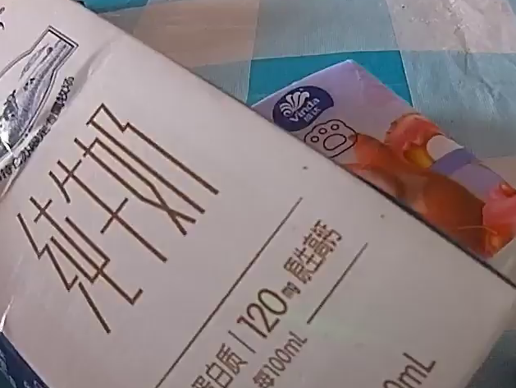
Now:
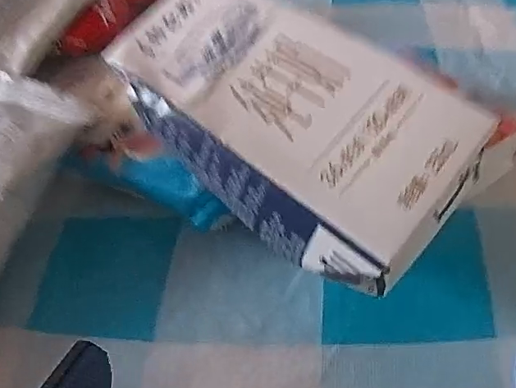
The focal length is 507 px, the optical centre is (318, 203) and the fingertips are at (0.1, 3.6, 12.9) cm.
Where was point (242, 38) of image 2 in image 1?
[43, 111]
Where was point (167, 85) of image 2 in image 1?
out of view
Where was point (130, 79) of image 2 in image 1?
out of view
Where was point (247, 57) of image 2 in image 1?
[46, 148]
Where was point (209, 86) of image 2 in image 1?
out of view
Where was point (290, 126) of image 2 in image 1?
[109, 303]
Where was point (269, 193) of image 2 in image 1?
out of view
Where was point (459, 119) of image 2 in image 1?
[438, 299]
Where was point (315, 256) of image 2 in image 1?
out of view
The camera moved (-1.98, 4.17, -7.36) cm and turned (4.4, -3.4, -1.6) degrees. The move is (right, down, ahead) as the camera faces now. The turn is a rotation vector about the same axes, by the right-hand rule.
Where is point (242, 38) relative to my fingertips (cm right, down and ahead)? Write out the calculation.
In image 1: (43, 111)
Lens distortion: too large to triangulate
Depth ≈ 16.0 cm
Right of the camera ≈ -2.5 cm
Down from the camera ≈ -5.4 cm
Offset = (right, down, depth) - fingertips = (-2.5, -5.4, 16.0) - (0.1, 3.6, 12.9) = (-2.6, -9.0, 3.1) cm
Between the fingers? no
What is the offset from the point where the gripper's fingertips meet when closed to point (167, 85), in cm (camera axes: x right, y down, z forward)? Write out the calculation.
In image 1: out of view, so can't triangulate
Depth ≈ 15.6 cm
Right of the camera ≈ -4.9 cm
Down from the camera ≈ -3.8 cm
Offset = (right, down, depth) - fingertips = (-4.9, -3.8, 15.6) - (0.1, 3.6, 12.9) = (-5.0, -7.4, 2.7) cm
Between the fingers? no
